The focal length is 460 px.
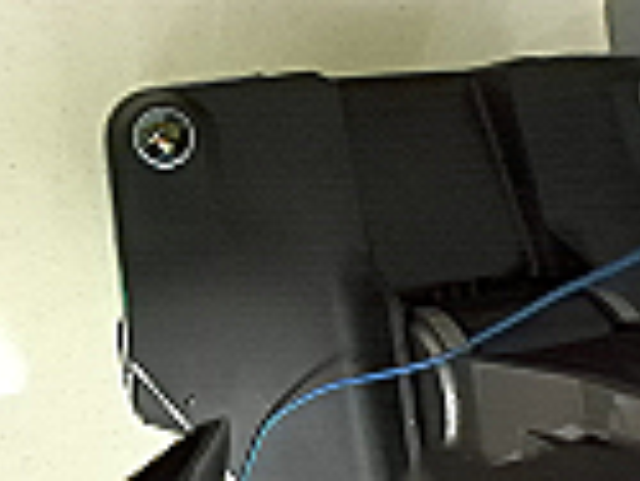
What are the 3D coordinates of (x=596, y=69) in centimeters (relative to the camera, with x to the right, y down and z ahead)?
(30.3, -18.9, 53.1)

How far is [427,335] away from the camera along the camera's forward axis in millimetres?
367

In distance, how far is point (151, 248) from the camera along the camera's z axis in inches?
15.82

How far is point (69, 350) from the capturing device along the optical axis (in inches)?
25.19

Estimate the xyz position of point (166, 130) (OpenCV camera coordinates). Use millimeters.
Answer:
(-137, -98, 408)

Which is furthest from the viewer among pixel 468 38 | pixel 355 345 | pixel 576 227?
pixel 468 38

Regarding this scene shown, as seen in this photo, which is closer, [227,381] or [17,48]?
[227,381]

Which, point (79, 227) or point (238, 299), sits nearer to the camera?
point (238, 299)

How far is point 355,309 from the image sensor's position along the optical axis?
415 millimetres

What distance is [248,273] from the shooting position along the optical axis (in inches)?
16.25

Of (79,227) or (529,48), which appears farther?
(529,48)

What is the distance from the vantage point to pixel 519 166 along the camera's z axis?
0.504m

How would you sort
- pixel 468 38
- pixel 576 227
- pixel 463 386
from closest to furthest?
pixel 463 386, pixel 576 227, pixel 468 38

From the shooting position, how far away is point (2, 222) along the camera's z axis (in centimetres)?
63.3

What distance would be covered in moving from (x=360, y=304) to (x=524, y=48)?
672 mm

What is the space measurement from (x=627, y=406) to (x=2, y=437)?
2.376 ft

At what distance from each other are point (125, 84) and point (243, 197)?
0.389m

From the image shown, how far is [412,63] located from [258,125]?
458mm

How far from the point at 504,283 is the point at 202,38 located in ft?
1.844

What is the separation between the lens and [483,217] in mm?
503

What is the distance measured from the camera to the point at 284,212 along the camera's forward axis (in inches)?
16.83

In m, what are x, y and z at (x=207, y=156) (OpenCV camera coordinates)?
(-0.103, -0.077, 0.421)

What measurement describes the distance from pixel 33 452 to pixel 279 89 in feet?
1.949
